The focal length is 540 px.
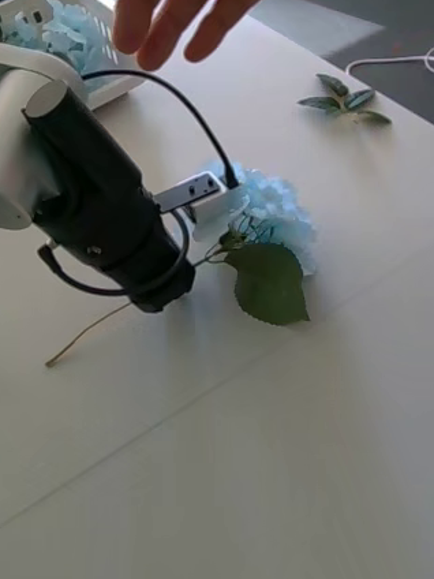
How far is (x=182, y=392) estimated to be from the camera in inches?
20.62

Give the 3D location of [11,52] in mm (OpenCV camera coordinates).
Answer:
(-150, -173, 374)

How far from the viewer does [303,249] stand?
546 millimetres

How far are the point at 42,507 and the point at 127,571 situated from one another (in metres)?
0.10

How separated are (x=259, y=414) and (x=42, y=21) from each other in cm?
79.5

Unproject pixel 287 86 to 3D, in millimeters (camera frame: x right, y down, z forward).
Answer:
(105, -303, 780)

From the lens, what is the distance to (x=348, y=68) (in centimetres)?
203.5

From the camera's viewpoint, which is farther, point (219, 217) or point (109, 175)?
point (219, 217)

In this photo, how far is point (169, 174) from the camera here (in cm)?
71.0

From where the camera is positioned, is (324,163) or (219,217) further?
(324,163)

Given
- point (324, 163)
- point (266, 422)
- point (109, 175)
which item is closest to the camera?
point (109, 175)

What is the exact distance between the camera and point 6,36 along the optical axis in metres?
0.86

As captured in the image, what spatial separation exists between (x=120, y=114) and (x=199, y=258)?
0.33 meters

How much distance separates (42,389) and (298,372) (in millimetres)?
257

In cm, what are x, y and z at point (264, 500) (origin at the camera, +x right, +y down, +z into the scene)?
(3.9, 17.3, 45.5)

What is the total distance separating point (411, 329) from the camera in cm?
52.1

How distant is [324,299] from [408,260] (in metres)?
0.10

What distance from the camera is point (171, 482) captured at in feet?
1.56

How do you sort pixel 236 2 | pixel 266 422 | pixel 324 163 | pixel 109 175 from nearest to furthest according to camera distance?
pixel 236 2, pixel 109 175, pixel 266 422, pixel 324 163

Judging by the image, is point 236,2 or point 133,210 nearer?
point 236,2

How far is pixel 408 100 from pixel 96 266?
174.5 centimetres

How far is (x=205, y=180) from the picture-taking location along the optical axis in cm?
49.7

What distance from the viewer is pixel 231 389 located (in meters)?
0.52
